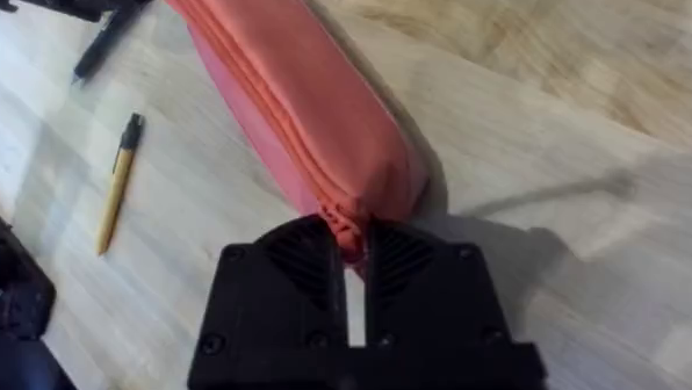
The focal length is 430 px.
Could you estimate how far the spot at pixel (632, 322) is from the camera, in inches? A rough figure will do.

The camera is 8 in from the spot at pixel (632, 322).

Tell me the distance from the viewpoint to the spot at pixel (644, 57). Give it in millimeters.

It's roughly 194 mm from the lens.

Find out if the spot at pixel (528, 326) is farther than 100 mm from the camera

yes

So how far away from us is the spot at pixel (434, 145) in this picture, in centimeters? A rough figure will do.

It's roughly 25 cm from the lens.

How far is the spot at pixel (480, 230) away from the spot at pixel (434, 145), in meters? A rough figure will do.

roughly 0.05 m

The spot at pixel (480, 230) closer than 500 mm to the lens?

yes

